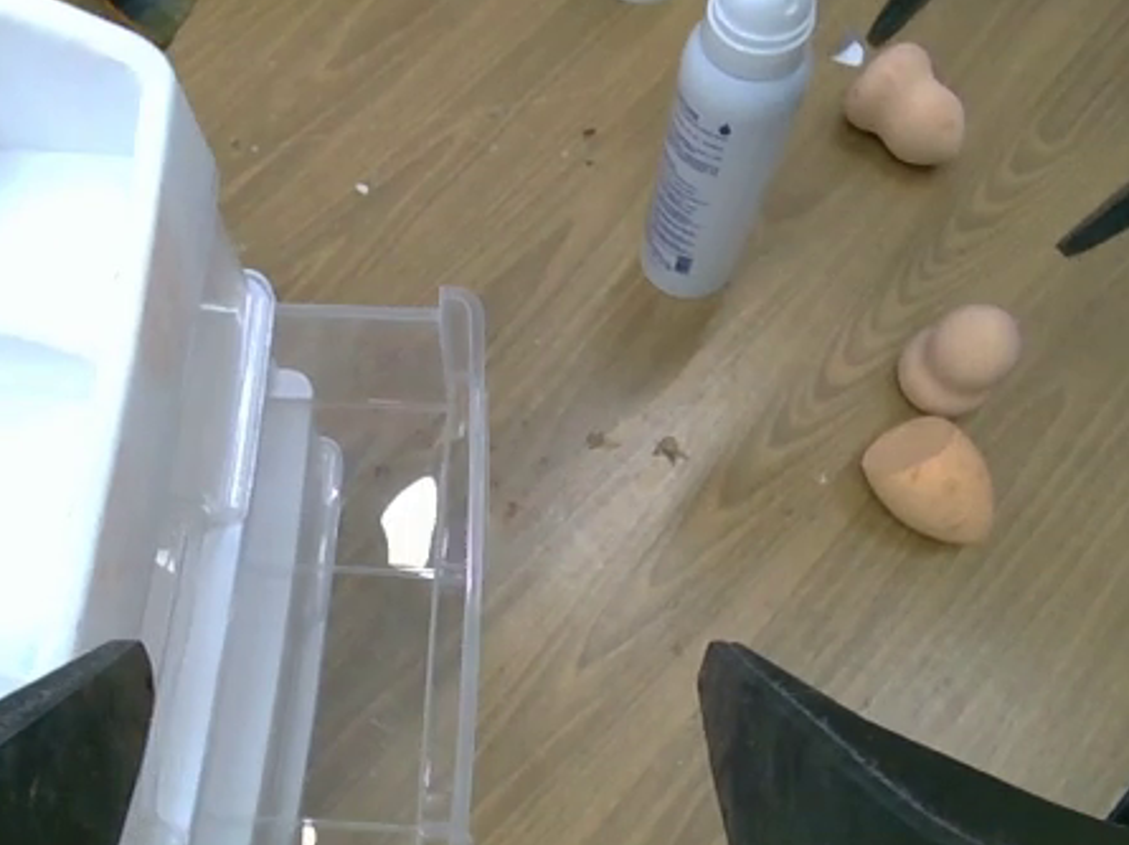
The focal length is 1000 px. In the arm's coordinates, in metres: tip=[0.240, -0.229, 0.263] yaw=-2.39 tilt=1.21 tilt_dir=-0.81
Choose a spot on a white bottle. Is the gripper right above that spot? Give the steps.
White bottle: at (744, 69)
Spot straight below the gripper: (476, 799)
Gap right in the picture ≈ 0.091 m
Gap up in the picture ≈ 0.212 m
Picture right, in the arm's axes = (cos(yaw), sin(yaw)) = (cos(-2.39), sin(-2.39)) = (-0.731, -0.683)
Picture up, in the arm's axes = (-sin(yaw), cos(yaw)) = (0.683, -0.731)
Move = gap right * picture right + gap up * picture up = 0.091 * (-0.731, -0.683) + 0.212 * (0.683, -0.731) = (0.078, -0.217) m
Goal = tip + move = (0.240, -0.229) + (0.078, -0.217) = (0.318, -0.446) m
Distance to move = sqrt(0.078^2 + (-0.217)^2) = 0.231 m
Lined up (within 0.02 m)? 0.231 >= 0.02, so no
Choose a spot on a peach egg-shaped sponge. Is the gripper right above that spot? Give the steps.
Peach egg-shaped sponge: at (924, 465)
Spot straight below the gripper: (476, 799)
Gap right in the picture ≈ 0.171 m
Gap up in the picture ≈ 0.118 m
Picture right, in the arm's axes = (cos(yaw), sin(yaw)) = (cos(-2.39), sin(-2.39)) = (-0.731, -0.683)
Picture up, in the arm's axes = (-sin(yaw), cos(yaw)) = (0.683, -0.731)
Move = gap right * picture right + gap up * picture up = 0.171 * (-0.731, -0.683) + 0.118 * (0.683, -0.731) = (-0.044, -0.203) m
Goal = tip + move = (0.240, -0.229) + (-0.044, -0.203) = (0.196, -0.432) m
Distance to move = sqrt((-0.044)^2 + (-0.203)^2) = 0.208 m
Lined up (within 0.02 m)? 0.208 >= 0.02, so no
